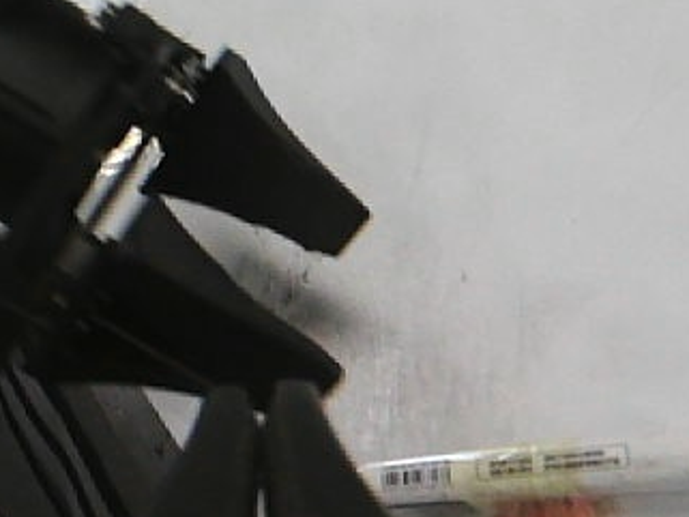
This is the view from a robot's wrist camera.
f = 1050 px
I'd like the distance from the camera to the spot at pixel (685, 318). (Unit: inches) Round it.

12

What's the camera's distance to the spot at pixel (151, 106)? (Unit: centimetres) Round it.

29

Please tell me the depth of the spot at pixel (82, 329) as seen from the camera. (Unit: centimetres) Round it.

25

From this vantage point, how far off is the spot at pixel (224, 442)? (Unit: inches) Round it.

4

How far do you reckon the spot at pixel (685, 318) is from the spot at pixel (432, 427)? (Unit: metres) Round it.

0.09

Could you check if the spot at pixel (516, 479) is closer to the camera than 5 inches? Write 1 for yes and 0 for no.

0

